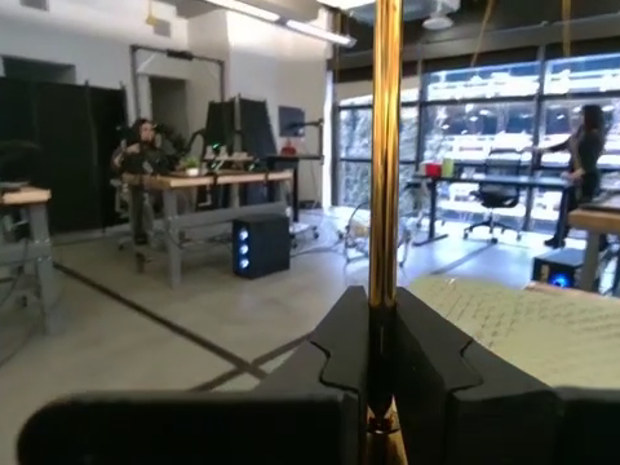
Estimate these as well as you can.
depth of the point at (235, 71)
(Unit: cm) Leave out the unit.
494.2
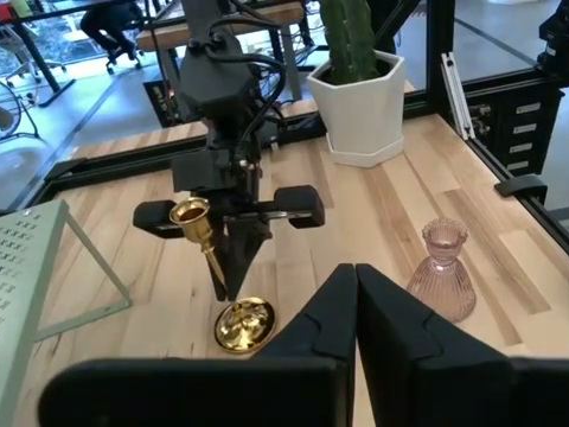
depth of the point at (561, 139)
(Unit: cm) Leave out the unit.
200.5
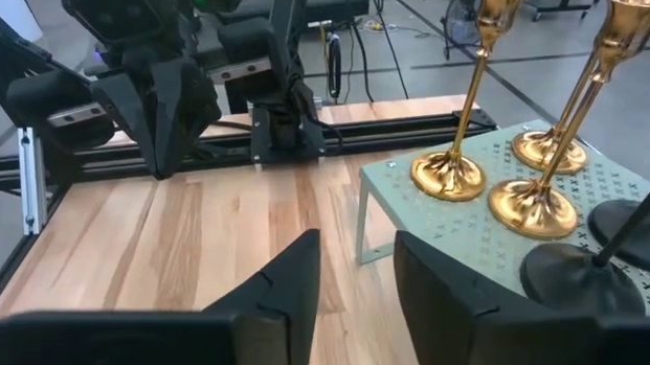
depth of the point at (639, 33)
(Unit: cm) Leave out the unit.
18.2
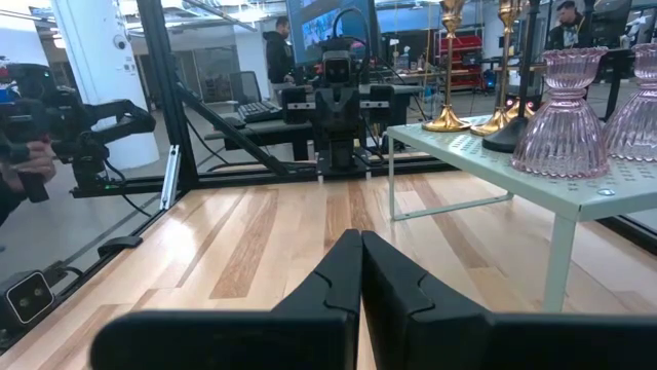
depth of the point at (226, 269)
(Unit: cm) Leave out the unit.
44.5
